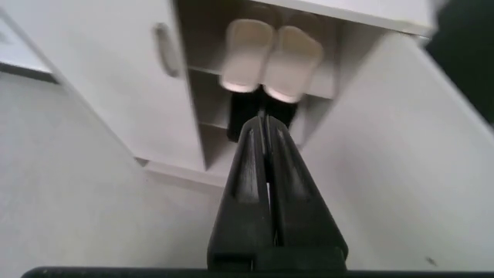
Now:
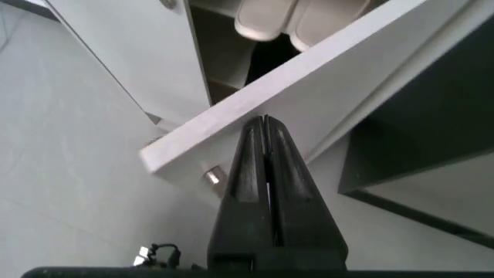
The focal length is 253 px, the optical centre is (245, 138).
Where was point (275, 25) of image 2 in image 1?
[254, 80]
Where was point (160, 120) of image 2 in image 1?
[148, 162]
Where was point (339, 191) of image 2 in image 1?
hidden
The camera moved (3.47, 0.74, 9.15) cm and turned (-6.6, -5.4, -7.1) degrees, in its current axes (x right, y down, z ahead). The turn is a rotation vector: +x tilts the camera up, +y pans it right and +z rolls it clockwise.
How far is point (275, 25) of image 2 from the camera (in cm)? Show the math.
Same point in image 1: (254, 80)
Lens distortion: small
With the camera's turn undone = (254, 80) rotated by (6.6, 5.4, 7.1) degrees = (288, 51)
Shift in y = 51 - 25 = 26 px
Pixels from centre = 51 - 138 = -87 px
Depth = (focal length * move down - pixels from centre * move ahead) / shift = (253 * 0.74 - (-87) * 9.15) / 26 = (187.22 - (-796.05)) / 26 = 983.27 / 26 = 37.8 cm
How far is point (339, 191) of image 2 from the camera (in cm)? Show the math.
Same point in image 1: hidden, so can't triangulate
Depth: about 94.8 cm
